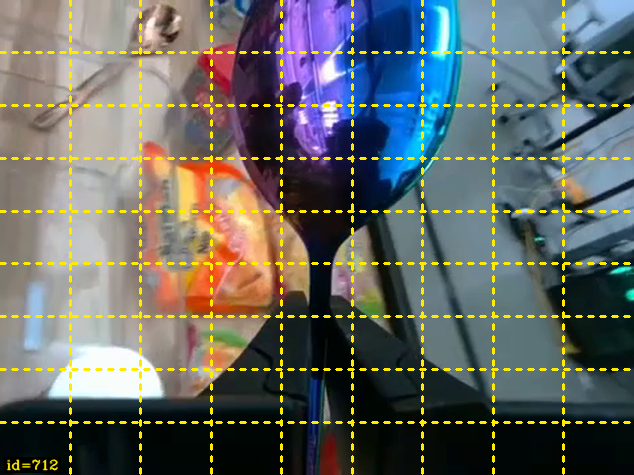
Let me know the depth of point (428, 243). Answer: 85.9 inches.
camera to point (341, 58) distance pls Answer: 3.1 inches.
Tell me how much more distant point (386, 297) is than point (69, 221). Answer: 6.4 inches.
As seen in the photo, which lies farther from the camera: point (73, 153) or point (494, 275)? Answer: Point (494, 275).
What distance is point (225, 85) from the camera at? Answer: 13.5 inches.
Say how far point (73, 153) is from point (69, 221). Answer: 2.4 inches.
